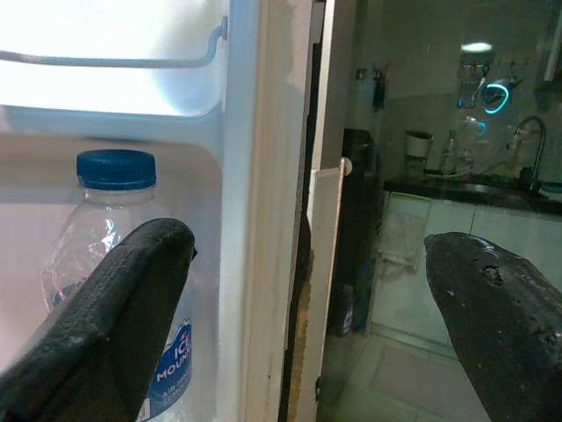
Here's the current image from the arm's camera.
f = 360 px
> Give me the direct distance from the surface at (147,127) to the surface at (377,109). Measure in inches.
34.5 inches
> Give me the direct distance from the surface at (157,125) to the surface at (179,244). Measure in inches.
3.2 inches
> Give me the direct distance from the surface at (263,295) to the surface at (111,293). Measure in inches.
5.3 inches
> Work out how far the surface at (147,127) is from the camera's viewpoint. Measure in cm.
15.3 centimetres
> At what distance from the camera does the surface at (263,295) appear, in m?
0.191 metres
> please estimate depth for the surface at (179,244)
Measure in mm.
90 millimetres
